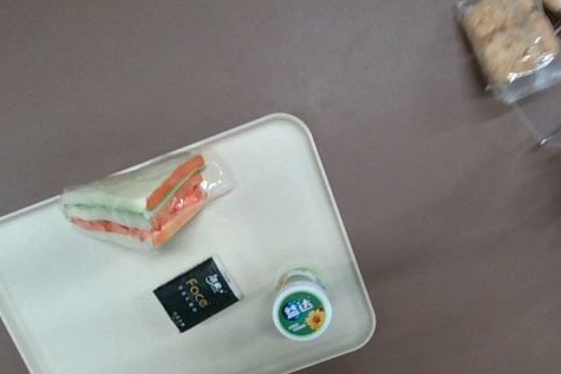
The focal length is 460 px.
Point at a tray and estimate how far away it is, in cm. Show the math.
Pixel: (109, 360)
Edge pixels: (13, 341), (343, 221)
Apparent size = sqrt((343 - 13)**2 + (341 - 221)**2) = 351 px
Real size ~ 38.7 cm
Depth = focal length * real size / apparent size = 460 * 38.7 / 351 = 50.7 cm
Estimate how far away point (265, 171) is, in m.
0.47
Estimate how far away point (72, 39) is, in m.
0.45
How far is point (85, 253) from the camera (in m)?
0.49
